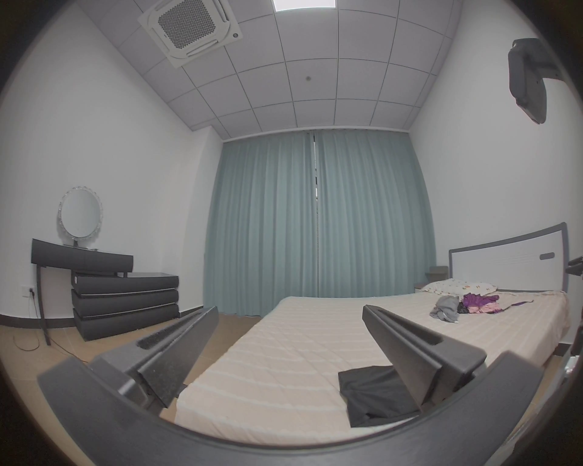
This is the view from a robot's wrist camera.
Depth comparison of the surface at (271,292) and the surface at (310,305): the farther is the surface at (271,292).
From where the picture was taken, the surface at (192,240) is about 1.95 metres away.
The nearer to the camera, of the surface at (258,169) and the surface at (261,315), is the surface at (261,315).
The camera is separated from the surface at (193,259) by 1.95 metres.
